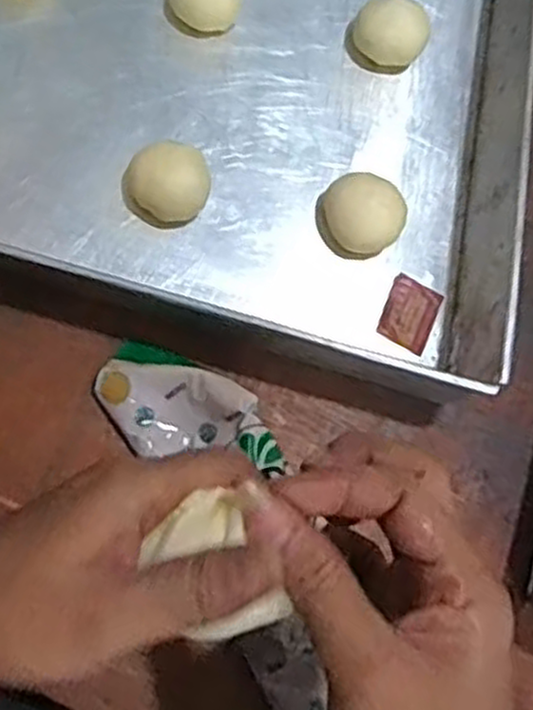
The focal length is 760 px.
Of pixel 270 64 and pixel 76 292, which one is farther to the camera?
pixel 270 64

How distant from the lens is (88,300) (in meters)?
0.435

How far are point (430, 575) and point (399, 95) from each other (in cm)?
34.1

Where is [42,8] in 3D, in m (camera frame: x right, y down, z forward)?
(-0.153, -0.237, 0.476)

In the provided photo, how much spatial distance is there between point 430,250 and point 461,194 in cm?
4.8

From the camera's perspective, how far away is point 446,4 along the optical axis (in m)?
0.526

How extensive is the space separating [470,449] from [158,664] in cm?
19.9

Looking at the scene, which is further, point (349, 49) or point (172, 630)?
point (349, 49)

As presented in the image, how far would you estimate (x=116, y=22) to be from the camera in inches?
18.92

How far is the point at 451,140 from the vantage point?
501mm

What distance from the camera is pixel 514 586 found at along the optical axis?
1.480 ft

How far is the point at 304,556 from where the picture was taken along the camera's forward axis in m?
0.257

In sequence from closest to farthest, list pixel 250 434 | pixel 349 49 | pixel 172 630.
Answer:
pixel 172 630
pixel 250 434
pixel 349 49

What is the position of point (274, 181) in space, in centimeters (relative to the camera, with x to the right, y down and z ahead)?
(0.5, -11.0, 47.7)

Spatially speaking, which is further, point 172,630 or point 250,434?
point 250,434

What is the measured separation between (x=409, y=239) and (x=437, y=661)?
27.8 cm

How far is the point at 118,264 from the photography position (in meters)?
0.445

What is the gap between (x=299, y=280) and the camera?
1.530 feet

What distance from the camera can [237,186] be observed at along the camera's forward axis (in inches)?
18.51

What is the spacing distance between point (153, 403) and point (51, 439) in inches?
2.30

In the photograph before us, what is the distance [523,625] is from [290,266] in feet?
0.711

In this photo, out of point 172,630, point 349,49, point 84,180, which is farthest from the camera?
point 349,49

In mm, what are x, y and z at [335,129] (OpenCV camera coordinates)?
(46, -148, 491)
